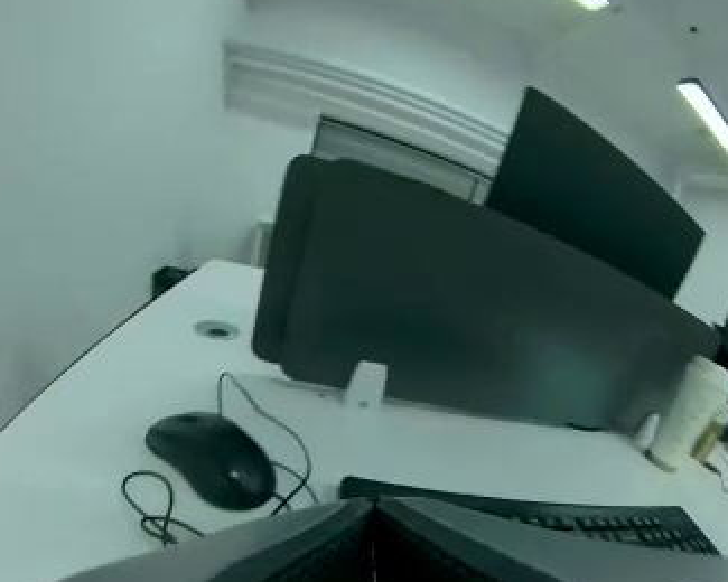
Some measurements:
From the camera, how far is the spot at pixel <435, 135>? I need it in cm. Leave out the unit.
316.7

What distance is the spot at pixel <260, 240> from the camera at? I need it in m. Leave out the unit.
2.997

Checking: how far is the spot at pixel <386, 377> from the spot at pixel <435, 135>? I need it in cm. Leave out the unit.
329.8

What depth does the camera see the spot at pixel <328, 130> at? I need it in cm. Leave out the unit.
318.8

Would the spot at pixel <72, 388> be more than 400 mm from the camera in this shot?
no

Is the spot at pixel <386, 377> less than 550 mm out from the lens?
yes

